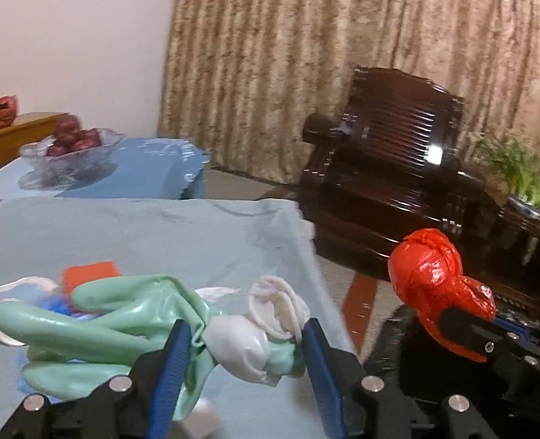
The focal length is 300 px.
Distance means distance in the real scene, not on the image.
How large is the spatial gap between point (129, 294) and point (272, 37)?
228.6 centimetres

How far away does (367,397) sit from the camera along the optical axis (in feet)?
0.224

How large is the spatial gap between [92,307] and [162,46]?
2690mm

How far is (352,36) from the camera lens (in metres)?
1.711

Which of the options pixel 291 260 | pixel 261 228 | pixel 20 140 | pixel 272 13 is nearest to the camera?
pixel 291 260

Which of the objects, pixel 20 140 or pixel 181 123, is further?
pixel 181 123

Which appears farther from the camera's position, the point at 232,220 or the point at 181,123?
the point at 181,123

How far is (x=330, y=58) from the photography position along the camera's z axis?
1841 millimetres

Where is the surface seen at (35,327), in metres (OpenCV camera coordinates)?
(-0.086, 0.037, 0.081)

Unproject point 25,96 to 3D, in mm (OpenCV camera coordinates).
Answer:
(-1379, -780, 1219)

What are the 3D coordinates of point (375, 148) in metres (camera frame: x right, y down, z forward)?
(0.631, -0.437, 1.711)

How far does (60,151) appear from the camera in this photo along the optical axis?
55.7cm

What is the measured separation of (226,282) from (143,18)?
242.7cm

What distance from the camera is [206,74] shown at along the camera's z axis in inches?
86.60

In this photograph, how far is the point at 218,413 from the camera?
0.669ft

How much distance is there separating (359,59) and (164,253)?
1.904 metres

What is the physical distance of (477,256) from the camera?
1285 mm

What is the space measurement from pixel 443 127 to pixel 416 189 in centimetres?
42.9

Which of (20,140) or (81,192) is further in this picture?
(20,140)

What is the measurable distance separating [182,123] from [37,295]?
7.914 feet

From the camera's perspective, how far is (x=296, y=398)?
0.746 feet

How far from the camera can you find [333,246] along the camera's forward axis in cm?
145.5

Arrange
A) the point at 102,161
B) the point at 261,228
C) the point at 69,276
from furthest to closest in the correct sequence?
the point at 102,161 → the point at 261,228 → the point at 69,276
